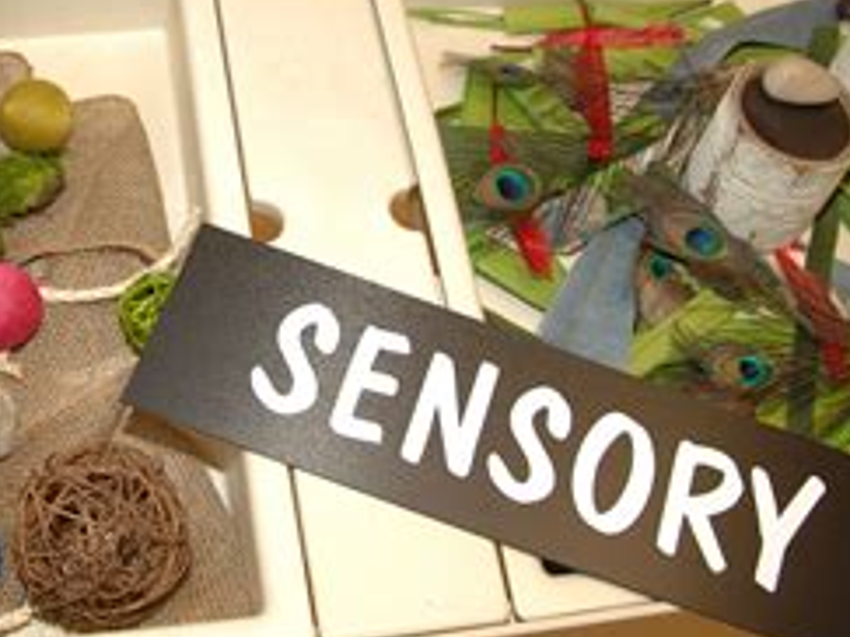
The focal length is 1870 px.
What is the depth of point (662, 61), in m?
1.345
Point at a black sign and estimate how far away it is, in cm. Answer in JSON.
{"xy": [540, 453], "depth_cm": 105.9}
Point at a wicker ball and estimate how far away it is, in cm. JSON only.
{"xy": [99, 537], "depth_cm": 107.2}
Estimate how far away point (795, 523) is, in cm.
105.0
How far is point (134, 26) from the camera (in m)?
1.350
